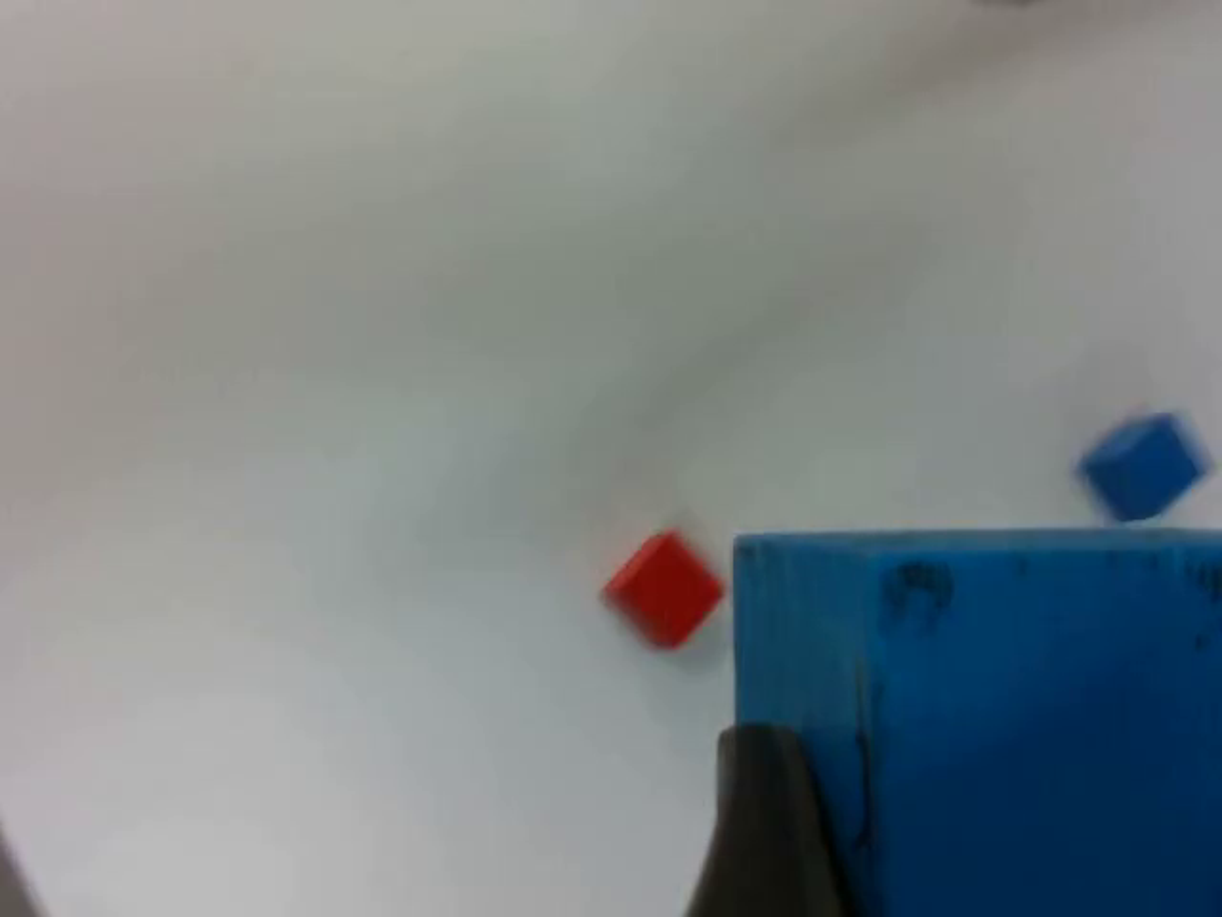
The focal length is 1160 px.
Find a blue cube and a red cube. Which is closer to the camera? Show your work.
Blue cube: pixel (1144, 465), depth ≈ 43.8 cm
Red cube: pixel (667, 587), depth ≈ 39.4 cm
Depths: 39.4 < 43.8
Closer: red cube
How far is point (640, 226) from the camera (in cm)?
43.4
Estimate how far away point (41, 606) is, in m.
0.37
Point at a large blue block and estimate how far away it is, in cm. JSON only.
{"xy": [1012, 726], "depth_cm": 8.9}
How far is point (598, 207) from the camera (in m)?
0.43
